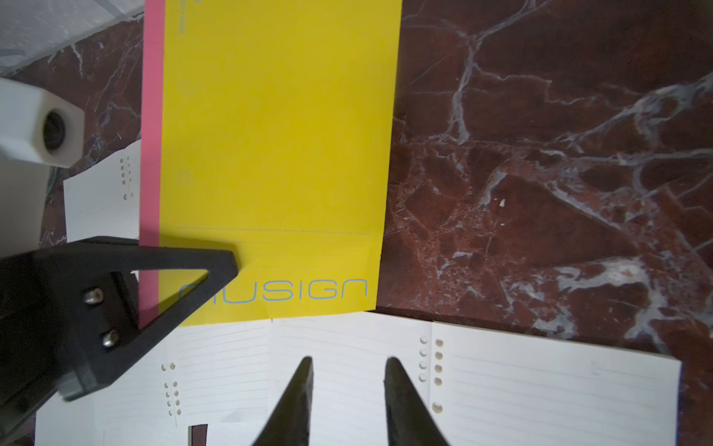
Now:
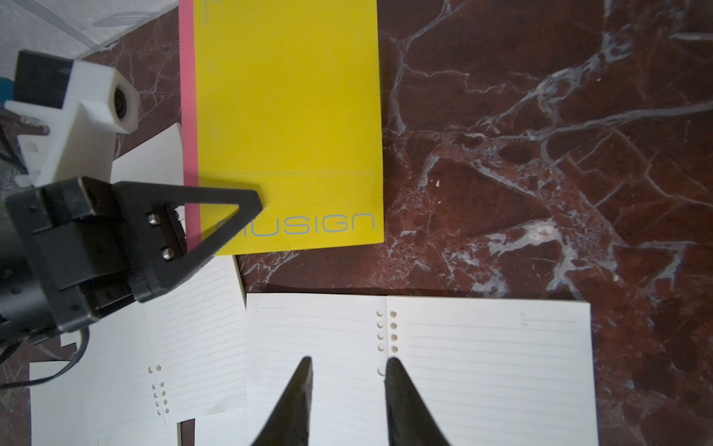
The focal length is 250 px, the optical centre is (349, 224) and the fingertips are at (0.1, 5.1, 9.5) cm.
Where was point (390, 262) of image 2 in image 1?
[438, 285]
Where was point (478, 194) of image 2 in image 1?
[550, 220]
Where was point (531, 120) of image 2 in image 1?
[624, 141]
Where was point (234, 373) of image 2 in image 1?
[254, 382]
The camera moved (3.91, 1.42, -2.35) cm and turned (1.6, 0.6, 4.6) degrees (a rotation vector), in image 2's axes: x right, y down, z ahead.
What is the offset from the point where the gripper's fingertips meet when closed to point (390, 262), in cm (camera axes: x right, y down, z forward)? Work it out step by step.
Same point in image 1: (438, 285)
Lens distortion: small
With the camera's turn undone = (438, 285) rotated by (-1.6, -0.6, -4.6) degrees = (441, 285)
Disparity in x = 441 − 390 = 51 px
Pixels from centre = 441 − 349 = 92 px
Depth = (focal length × move right − pixels from centre × move ahead) ÷ disparity = (250 × 3.91 − 92 × (-2.35)) ÷ 51 = (977.5 − (-216.2)) ÷ 51 = 1193.7 ÷ 51 = 23.4 cm
Right of the camera ≈ 3.9 cm
Down from the camera ≈ 3.3 cm
Offset = (right, down, depth) − fingertips = (3.9, 3.3, 23.4) − (0.1, 5.1, 9.5) = (3.8, -1.8, 13.9) cm
Between the fingers? no
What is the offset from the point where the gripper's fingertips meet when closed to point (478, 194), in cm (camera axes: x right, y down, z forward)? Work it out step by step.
Same point in image 1: (550, 220)
Lens distortion: small
With the camera's turn undone = (550, 220) rotated by (-1.6, -0.6, -4.6) degrees = (545, 211)
Disparity in x = 545 − 478 = 67 px
Pixels from centre = 545 − 349 = 196 px
Depth = (focal length × move right − pixels from centre × move ahead) ÷ disparity = (250 × 3.91 − 196 × (-2.35)) ÷ 67 = (977.5 − (-460.6)) ÷ 67 = 1438.1 ÷ 67 = 21.5 cm
Right of the camera ≈ 11.1 cm
Down from the camera ≈ -2.4 cm
Offset = (right, down, depth) − fingertips = (11.1, -2.4, 21.5) − (0.1, 5.1, 9.5) = (11.0, -7.5, 12.0) cm
Between the fingers? no
